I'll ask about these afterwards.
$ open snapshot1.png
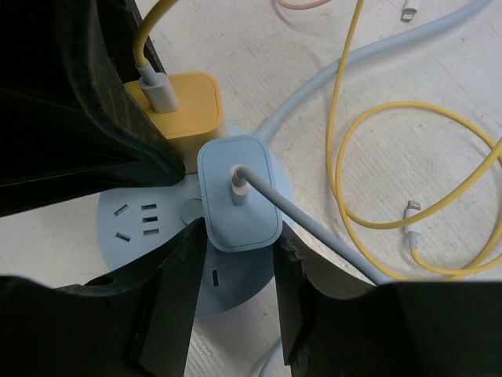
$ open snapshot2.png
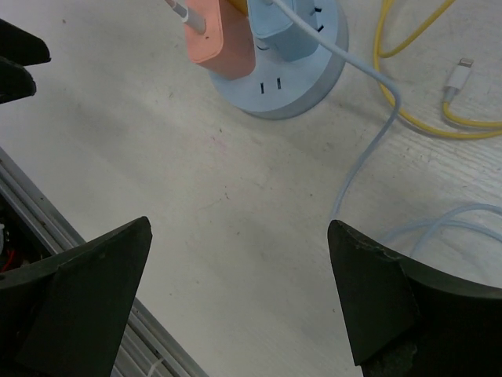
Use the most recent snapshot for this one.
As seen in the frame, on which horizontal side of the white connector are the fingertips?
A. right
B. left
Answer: B
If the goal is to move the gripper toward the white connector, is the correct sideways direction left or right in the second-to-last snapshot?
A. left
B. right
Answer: A
